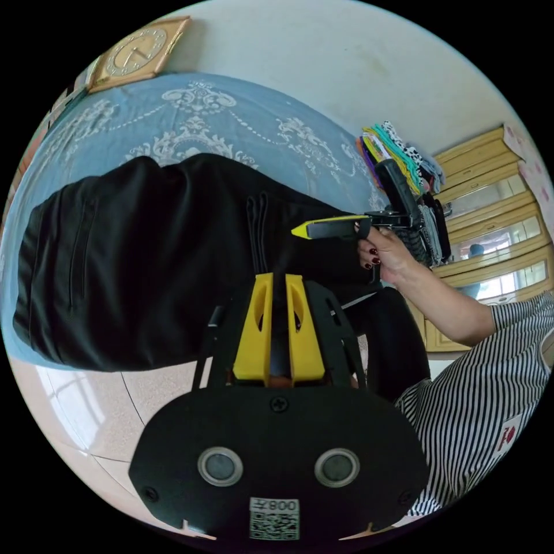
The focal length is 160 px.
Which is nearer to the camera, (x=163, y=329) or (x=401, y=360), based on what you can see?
(x=163, y=329)

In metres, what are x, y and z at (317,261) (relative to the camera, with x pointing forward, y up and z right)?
(0.381, 0.052, 0.093)

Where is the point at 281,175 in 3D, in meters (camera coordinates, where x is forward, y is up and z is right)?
(0.411, 0.310, 0.008)

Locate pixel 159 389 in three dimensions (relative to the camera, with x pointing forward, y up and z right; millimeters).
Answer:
(632, -595, -663)

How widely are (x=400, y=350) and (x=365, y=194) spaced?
2.330ft

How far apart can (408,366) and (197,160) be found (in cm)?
81.8

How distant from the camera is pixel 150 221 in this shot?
19.6cm

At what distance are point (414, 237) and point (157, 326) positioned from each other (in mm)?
1062

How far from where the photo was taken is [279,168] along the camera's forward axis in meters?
0.412

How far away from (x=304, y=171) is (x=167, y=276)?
0.516 meters

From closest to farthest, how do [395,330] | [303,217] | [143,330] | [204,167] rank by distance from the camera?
[143,330], [204,167], [303,217], [395,330]

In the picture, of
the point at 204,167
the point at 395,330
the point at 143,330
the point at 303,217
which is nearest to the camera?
the point at 143,330

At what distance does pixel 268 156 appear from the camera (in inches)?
15.74

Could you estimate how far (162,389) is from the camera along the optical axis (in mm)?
642

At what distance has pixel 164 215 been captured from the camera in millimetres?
211

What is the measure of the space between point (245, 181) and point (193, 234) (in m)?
0.168

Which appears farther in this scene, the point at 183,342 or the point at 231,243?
the point at 231,243

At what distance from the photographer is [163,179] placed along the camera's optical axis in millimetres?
197

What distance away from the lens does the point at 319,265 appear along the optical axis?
1.254ft

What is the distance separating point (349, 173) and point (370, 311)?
2.124ft

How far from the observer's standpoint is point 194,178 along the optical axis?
0.236m

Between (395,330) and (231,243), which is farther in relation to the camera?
(395,330)

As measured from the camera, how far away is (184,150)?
0.274m
